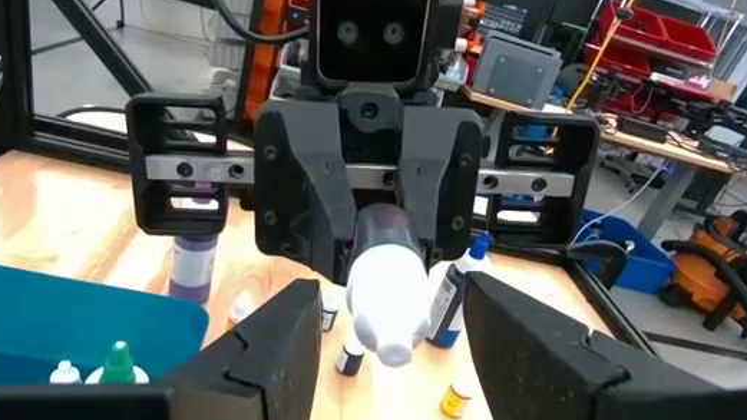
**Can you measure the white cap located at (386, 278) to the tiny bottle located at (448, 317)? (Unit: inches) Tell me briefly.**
Just about 13.6 in.

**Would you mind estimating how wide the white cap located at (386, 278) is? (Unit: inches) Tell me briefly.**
Roughly 0.6 in.

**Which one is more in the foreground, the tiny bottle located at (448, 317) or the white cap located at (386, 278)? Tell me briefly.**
Closer: the white cap

